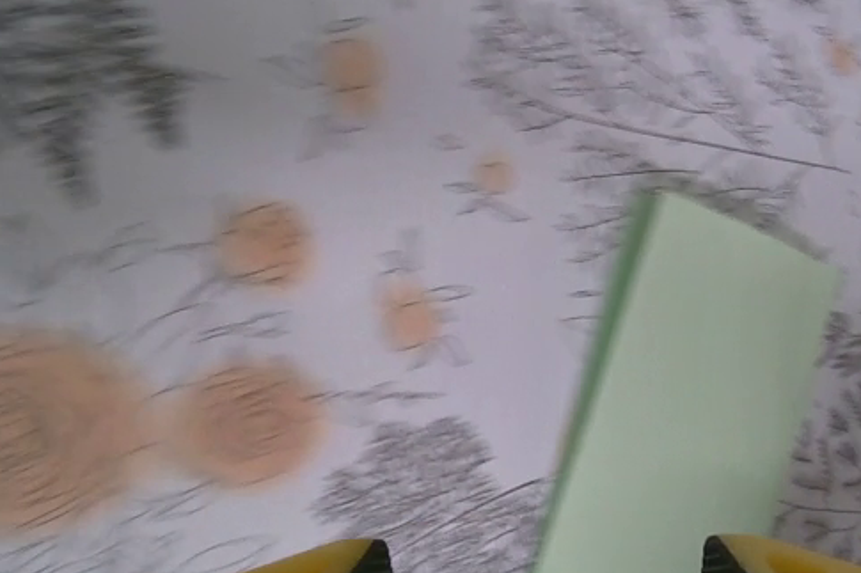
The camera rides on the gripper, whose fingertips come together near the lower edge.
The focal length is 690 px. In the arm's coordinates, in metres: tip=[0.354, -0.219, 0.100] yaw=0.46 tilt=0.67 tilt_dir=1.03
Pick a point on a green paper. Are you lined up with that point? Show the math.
Green paper: pixel (691, 408)
Going straight down, the gripper lands at: (348, 428)
Gap right in the picture: about 0.111 m
Gap up in the picture: about -0.012 m (measured parallel to the ground, though from here the point appears above the landing spot)
Picture right, in the arm's axes = (cos(yaw), sin(yaw)) = (cos(0.46), sin(0.46)) = (0.896, 0.444)
Picture up, in the arm's axes = (-sin(yaw), cos(yaw)) = (-0.444, 0.896)
Move = gap right * picture right + gap up * picture up = 0.111 * (0.896, 0.444) + (-0.012) * (-0.444, 0.896) = (0.105, 0.039) m
Target = tip + move = (0.354, -0.219) + (0.105, 0.039) = (0.459, -0.180) m
Length of the move = sqrt(0.105^2 + 0.039^2) = 0.112 m
Lined up (within 0.02 m)? 0.112 >= 0.02, so no
